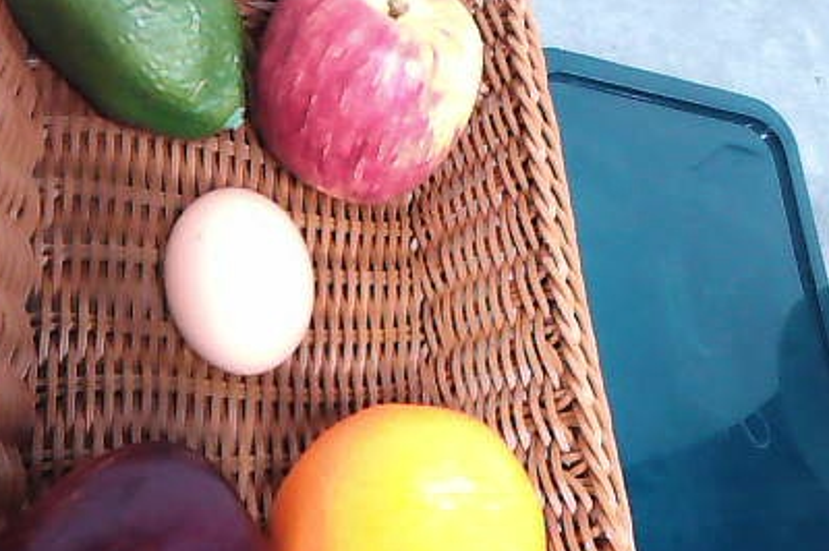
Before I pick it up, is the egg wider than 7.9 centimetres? nope
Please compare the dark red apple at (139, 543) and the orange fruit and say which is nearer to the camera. the dark red apple
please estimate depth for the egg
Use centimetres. about 27.1 centimetres
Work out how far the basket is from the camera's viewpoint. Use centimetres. about 27.2 centimetres
